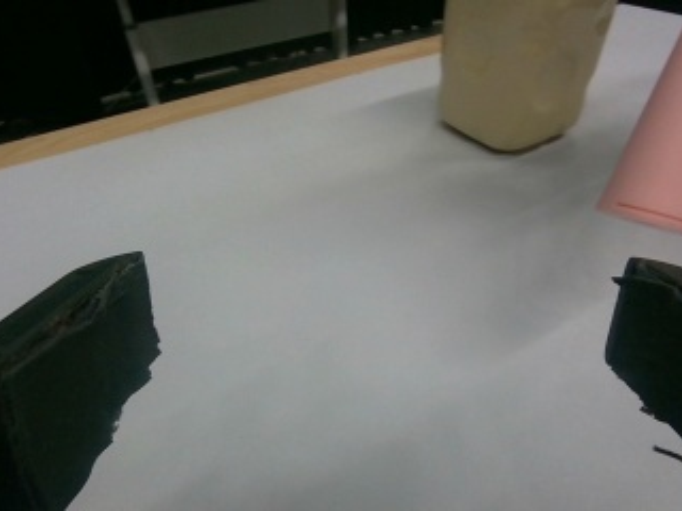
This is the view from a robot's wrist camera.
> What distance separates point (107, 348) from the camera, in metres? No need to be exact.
The depth of point (107, 348) is 0.07 metres.
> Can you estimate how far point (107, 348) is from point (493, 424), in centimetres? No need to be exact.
The distance of point (493, 424) from point (107, 348) is about 15 centimetres.
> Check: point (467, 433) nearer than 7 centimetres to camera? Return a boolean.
false
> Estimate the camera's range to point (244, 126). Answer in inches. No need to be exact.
Looking through the camera, point (244, 126) is about 15 inches away.
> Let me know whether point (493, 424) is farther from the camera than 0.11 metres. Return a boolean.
true
